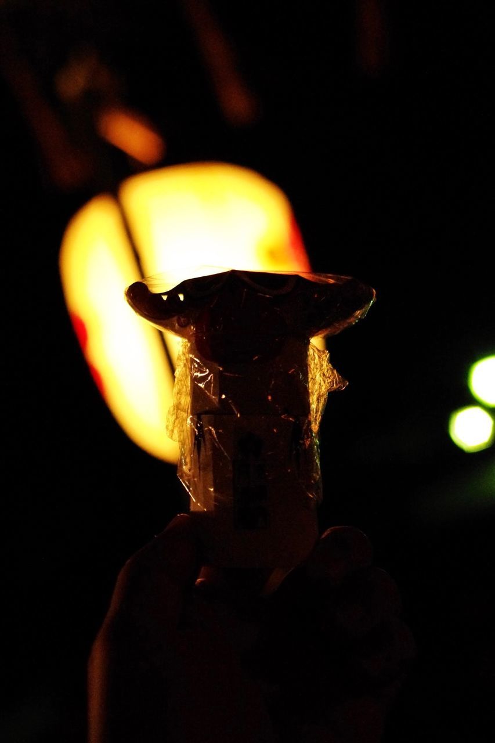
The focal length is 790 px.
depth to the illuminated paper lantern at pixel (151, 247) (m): 1.3
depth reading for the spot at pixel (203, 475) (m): 1.0
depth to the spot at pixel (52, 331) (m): 1.3
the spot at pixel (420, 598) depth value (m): 1.4
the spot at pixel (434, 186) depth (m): 1.4
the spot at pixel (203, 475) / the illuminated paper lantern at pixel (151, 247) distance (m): 0.5
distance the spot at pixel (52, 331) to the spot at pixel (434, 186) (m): 0.7
